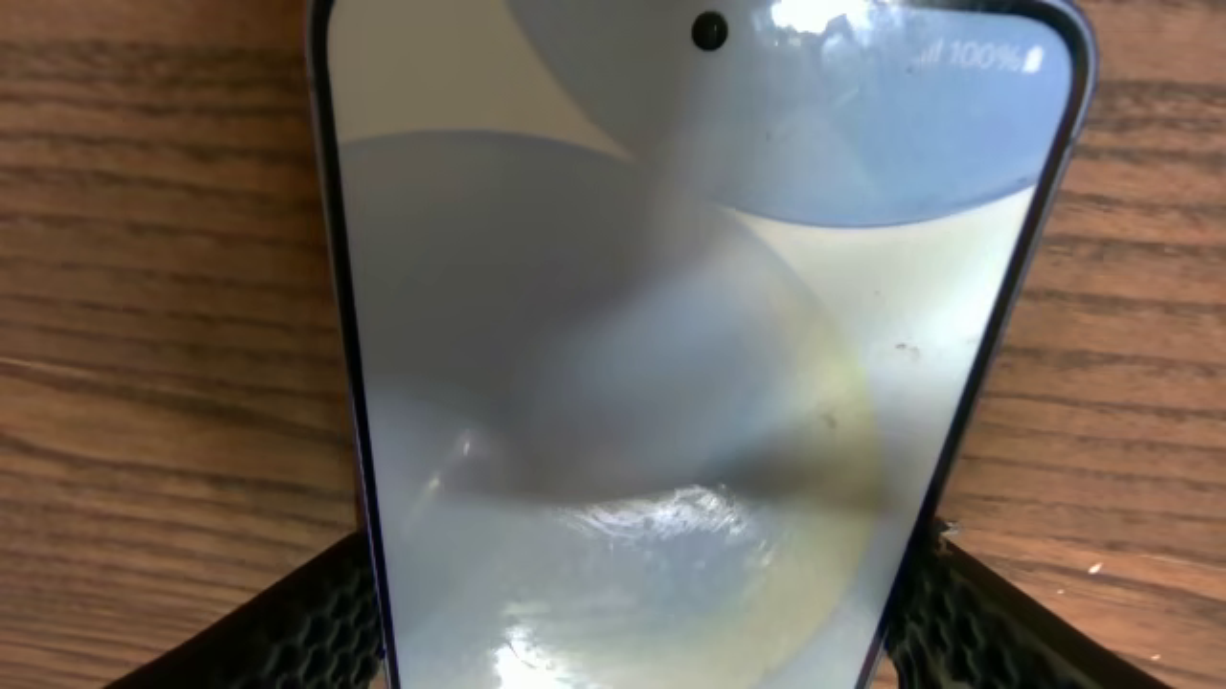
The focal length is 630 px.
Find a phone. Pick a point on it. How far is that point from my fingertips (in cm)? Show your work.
Where the fingertips would meet: pixel (608, 565), depth: about 9.5 cm
Phone: pixel (686, 201), depth: about 6.3 cm
Forward = object depth - fingertip depth = 6.3 - 9.5 = -3.2 cm
Right of the fingertips: about 0.8 cm
Down from the fingertips: about -4.8 cm
Total distance = sqrt(forward^2 + right^2 + down^2) = sqrt((-3.2)^2 + 0.8^2 + (-4.8)^2) = 5.8 cm
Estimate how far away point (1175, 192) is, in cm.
7.4
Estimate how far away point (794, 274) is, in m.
0.067
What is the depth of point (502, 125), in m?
0.060
